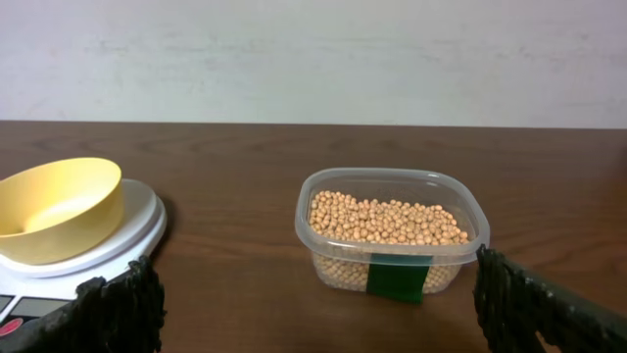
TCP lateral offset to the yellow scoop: Left by 25.6 cm
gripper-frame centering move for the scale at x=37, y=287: Left by 23.5 cm, down by 13.0 cm
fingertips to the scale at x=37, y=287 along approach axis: 13.2 cm
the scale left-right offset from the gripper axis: Left by 23.5 cm
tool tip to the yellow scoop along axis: 20.8 cm
